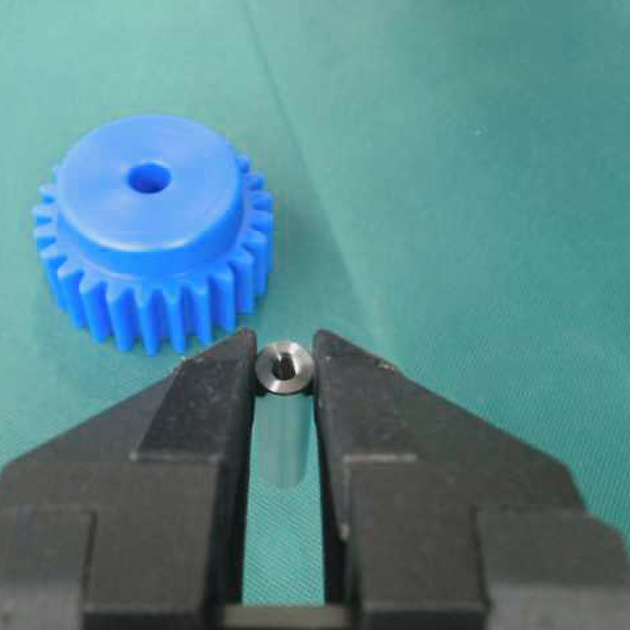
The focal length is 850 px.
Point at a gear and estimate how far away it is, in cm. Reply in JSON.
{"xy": [152, 215], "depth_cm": 26.5}
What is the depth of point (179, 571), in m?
0.08
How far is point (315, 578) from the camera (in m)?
0.25
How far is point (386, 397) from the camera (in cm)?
11.5
